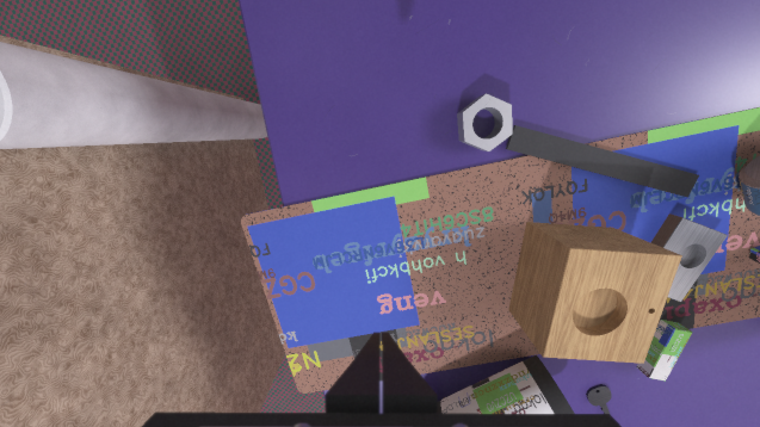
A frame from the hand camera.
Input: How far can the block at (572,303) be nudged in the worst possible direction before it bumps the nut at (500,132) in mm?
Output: 79
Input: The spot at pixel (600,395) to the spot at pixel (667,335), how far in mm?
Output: 94
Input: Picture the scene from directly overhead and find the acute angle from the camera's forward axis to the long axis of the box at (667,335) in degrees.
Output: 11
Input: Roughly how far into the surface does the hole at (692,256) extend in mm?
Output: 8
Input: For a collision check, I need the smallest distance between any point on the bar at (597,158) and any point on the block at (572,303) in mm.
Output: 42
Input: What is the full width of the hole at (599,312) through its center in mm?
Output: 40
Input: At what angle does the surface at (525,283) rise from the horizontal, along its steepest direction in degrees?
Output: 90
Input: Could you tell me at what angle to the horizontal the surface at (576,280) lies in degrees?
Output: 0
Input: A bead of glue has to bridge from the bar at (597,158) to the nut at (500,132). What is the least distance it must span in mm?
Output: 5
